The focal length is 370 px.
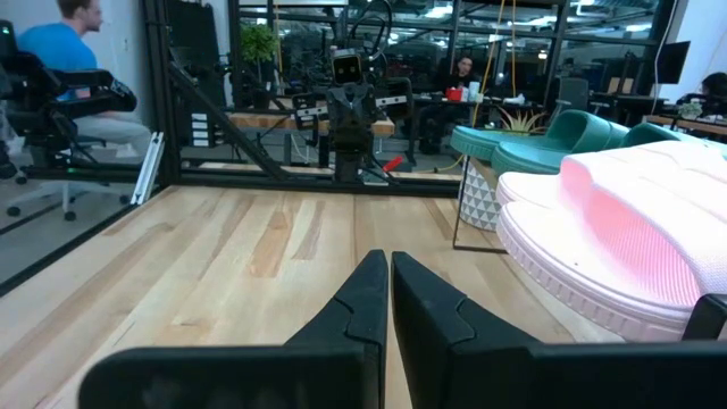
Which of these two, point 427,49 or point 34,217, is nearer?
point 34,217

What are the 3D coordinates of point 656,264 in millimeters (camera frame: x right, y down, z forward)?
(124, 26, 153)

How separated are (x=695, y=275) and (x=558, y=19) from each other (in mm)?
5309

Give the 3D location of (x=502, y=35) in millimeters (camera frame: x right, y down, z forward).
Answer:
(1728, -2032, 4478)

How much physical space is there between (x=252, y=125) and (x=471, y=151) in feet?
4.884

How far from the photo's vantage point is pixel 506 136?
1.517 ft

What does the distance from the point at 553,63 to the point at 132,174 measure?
4.972 meters

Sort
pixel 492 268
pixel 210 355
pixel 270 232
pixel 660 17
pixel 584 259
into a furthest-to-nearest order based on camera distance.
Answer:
pixel 660 17 > pixel 270 232 > pixel 492 268 > pixel 584 259 > pixel 210 355

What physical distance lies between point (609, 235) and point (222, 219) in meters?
0.550

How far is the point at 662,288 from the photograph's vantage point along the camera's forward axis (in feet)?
0.475

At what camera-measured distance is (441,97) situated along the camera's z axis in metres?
4.547

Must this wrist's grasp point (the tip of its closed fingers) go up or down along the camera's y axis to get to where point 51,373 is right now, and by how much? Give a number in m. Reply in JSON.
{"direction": "down", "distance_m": 0.121}

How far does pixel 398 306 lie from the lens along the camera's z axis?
0.096 m

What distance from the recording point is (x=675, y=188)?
0.601 feet

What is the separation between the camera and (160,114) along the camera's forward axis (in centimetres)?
71.4

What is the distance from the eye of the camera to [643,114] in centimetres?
358.0

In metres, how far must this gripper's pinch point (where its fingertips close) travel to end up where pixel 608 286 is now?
0.094

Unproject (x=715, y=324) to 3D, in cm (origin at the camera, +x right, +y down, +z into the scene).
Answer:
(12.2, 4.2, 12.7)

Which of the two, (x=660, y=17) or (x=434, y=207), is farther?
(x=660, y=17)

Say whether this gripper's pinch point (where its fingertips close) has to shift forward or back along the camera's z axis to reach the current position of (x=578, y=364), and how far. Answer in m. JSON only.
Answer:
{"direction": "back", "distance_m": 0.074}

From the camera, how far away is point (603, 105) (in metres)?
4.033

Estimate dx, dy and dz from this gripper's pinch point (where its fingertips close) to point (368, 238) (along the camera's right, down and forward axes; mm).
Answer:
(1, 36, 468)

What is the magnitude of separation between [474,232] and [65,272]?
0.572 metres

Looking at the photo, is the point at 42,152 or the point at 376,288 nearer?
the point at 376,288

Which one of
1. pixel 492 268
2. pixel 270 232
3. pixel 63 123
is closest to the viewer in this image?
pixel 492 268

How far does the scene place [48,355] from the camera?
31.6cm

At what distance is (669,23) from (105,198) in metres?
5.153
